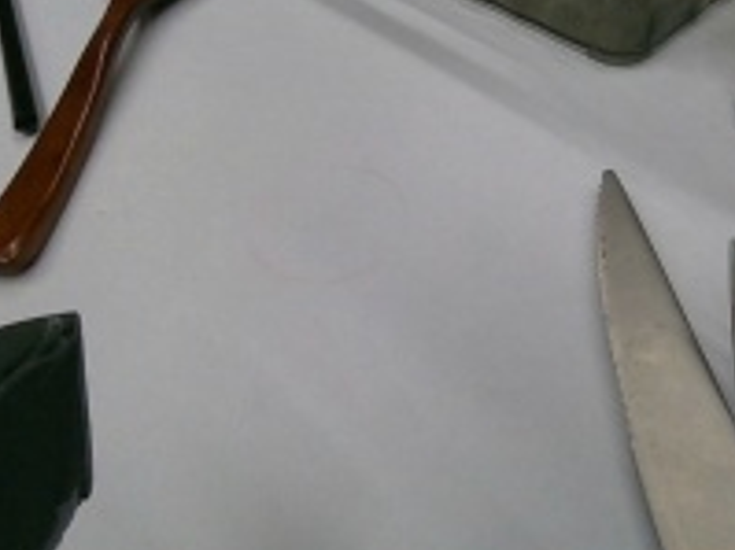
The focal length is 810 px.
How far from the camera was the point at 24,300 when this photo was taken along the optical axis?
0.192 metres

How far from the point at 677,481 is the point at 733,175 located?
8.4cm

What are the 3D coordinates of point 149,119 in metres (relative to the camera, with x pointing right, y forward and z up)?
(-0.062, 0.230, 0.044)

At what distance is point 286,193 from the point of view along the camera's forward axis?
0.204 metres

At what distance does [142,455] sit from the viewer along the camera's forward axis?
161 mm

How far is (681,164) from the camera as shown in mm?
193

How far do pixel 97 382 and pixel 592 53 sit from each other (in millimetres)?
155

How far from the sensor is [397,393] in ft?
0.534

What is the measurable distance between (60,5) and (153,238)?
126 mm

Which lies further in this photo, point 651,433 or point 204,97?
point 204,97

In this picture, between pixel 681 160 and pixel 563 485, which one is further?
pixel 681 160

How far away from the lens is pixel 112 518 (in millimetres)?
153

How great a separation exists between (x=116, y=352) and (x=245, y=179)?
0.057 metres

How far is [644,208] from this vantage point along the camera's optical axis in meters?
0.186

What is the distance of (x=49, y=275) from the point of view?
0.643 ft

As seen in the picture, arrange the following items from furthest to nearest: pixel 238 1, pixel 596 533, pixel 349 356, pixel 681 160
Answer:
pixel 238 1 → pixel 681 160 → pixel 349 356 → pixel 596 533

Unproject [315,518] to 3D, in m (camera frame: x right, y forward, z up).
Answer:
(-0.009, 0.148, -0.045)

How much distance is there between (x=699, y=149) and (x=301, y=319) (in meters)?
0.106

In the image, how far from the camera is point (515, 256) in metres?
0.181

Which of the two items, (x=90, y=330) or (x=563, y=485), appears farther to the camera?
(x=90, y=330)

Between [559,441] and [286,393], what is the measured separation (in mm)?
56

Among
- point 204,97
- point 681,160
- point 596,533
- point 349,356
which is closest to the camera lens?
point 596,533

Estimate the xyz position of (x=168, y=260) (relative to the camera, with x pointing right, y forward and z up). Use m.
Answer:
(-0.048, 0.195, 0.004)
